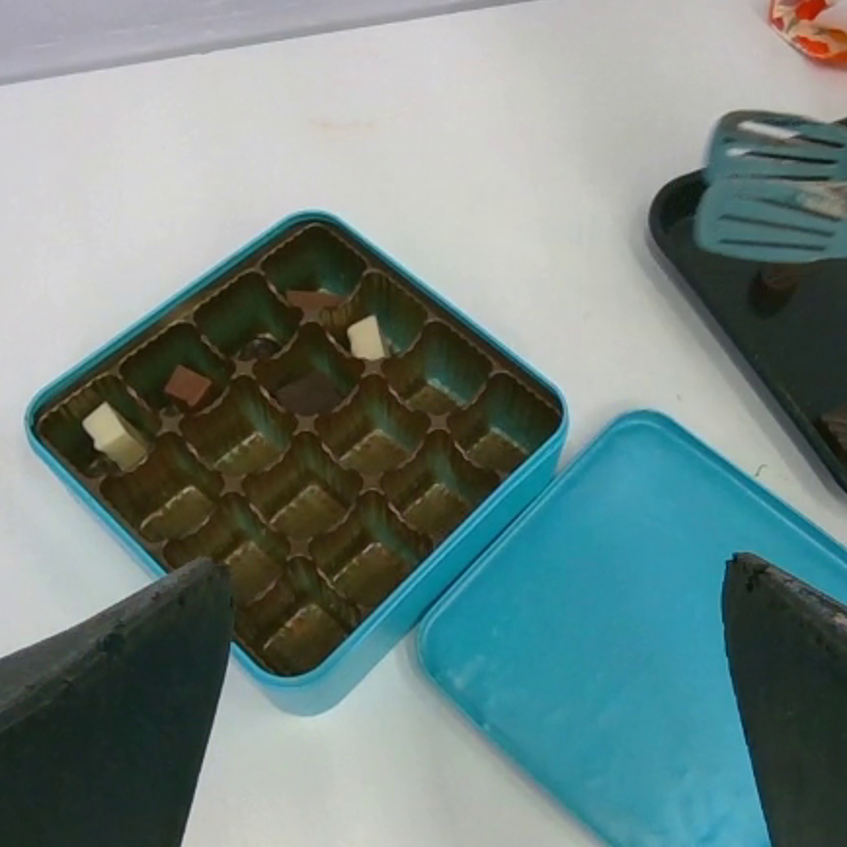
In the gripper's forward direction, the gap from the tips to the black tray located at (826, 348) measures 10.9 in.
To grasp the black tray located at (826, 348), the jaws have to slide right.
